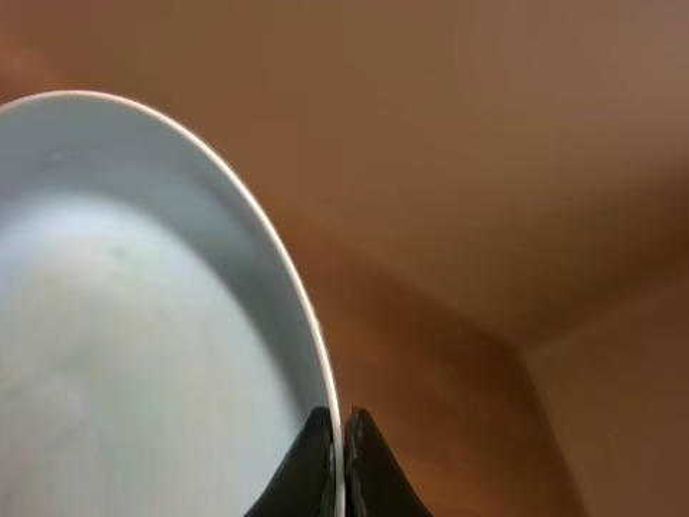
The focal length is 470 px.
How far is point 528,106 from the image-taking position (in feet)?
1.741

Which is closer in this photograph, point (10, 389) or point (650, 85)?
point (10, 389)

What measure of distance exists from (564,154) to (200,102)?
1.453 ft

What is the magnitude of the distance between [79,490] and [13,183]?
9.2 cm

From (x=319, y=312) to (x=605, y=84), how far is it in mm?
413

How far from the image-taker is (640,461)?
0.750 meters

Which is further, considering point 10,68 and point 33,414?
point 10,68

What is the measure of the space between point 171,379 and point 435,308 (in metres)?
0.689

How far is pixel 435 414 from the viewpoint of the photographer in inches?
23.64

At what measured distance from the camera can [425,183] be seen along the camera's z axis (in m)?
0.595

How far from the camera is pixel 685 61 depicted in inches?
20.16

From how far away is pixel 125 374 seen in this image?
13.0cm

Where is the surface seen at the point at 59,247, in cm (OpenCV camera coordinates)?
(-8.6, -0.3, 13.8)

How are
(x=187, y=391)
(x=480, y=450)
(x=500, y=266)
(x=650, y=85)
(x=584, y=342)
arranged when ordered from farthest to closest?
(x=584, y=342) > (x=500, y=266) > (x=480, y=450) > (x=650, y=85) > (x=187, y=391)

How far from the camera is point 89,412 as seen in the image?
0.132 m

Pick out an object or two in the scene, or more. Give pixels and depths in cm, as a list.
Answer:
- plate (101, 331): 13.3 cm

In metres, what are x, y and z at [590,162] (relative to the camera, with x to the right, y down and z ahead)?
(0.319, -0.124, 0.603)

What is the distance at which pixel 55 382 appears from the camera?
13.5 centimetres
